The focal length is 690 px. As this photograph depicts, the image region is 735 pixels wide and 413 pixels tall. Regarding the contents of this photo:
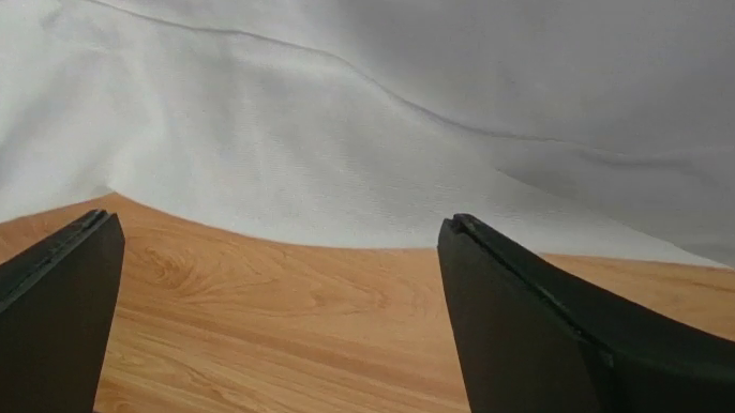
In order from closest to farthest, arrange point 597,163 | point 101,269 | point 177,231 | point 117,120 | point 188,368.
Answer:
point 101,269 → point 597,163 → point 117,120 → point 177,231 → point 188,368

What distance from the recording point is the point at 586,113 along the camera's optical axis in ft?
0.536

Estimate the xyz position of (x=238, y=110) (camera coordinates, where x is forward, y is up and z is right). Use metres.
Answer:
(0.215, 0.030, -0.041)

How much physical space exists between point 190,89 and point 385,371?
0.129 metres

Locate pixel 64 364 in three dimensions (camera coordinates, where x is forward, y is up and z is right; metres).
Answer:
(0.110, -0.026, -0.050)

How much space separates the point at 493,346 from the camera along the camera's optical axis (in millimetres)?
117

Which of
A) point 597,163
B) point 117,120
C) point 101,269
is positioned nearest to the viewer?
point 101,269

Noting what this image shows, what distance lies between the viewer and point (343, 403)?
0.300 m

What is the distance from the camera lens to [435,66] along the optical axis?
0.173 m

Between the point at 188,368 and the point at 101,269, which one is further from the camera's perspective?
the point at 188,368

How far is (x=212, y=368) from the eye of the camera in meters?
0.341

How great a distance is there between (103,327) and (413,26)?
99 mm

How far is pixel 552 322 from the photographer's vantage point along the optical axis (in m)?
0.092

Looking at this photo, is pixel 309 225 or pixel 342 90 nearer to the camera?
pixel 342 90

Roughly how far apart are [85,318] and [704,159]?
0.132 metres

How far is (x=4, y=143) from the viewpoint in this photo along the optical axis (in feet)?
0.969

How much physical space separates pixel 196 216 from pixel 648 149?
0.162 m

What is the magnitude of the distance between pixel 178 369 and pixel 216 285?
0.097 metres

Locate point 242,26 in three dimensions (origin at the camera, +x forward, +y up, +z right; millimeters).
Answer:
(192, 52, -36)

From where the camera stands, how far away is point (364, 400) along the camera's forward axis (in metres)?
0.290

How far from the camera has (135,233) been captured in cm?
29.6

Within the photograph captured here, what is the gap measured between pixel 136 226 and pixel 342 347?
10.2 centimetres

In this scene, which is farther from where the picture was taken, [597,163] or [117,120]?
[117,120]
